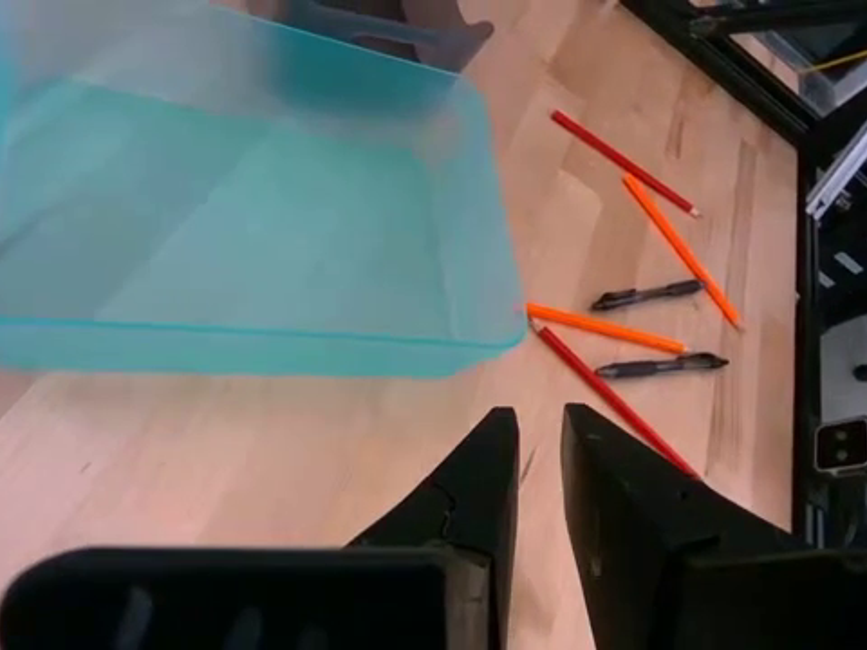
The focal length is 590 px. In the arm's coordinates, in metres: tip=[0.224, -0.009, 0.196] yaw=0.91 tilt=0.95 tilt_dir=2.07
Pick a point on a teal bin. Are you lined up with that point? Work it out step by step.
Teal bin: pixel (217, 199)
Spot straight below the gripper: (275, 558)
Offset right in the picture ≈ -0.063 m
Offset up in the picture ≈ 0.188 m
Picture right, in the arm's axes = (cos(yaw), sin(yaw)) = (cos(0.91), sin(0.91)) = (0.614, 0.790)
Picture up, in the arm's axes = (-sin(yaw), cos(yaw)) = (-0.790, 0.614)
Move = offset right · picture right + offset up · picture up = -0.063 · (0.614, 0.790) + 0.188 · (-0.790, 0.614) = (-0.187, 0.066) m
Target = tip + move = (0.224, -0.009) + (-0.187, 0.066) = (0.037, 0.057) m
Distance to move = √((-0.187)² + 0.066²) = 0.198 m
Lined up (within 0.02 m)? 0.198 ≥ 0.02, so no
